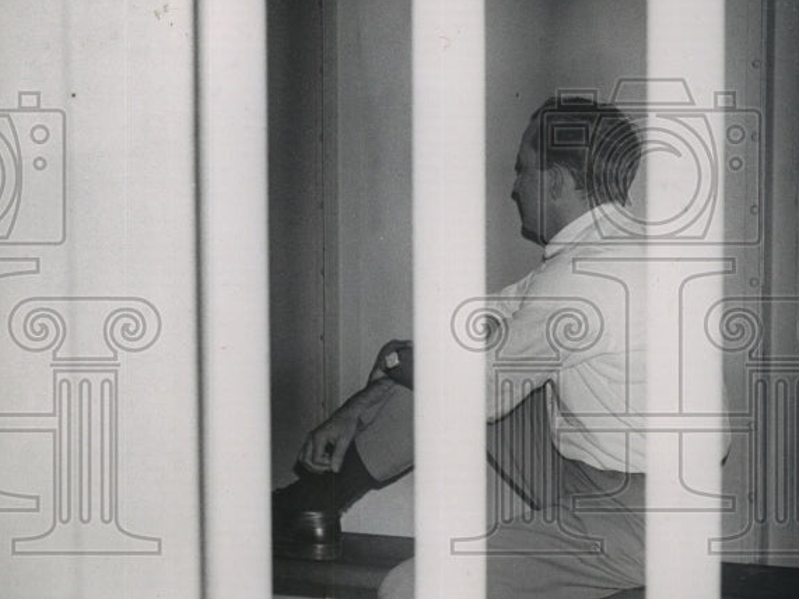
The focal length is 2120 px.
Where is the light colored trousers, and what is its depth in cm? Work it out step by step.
Position in the image: (525, 518)
Edge pixels: (357, 442), (642, 571)
Size in the image = sqrt((642 - 357)**2 + (571 - 442)**2) = 313 px
Real size ~ 48.2 cm
Distance = focal length * real size / size in the image = 2120 * 48.2 / 313 = 326.5 cm
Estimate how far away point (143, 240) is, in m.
3.33
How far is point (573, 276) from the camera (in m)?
3.23
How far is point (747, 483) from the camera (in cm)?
322.5
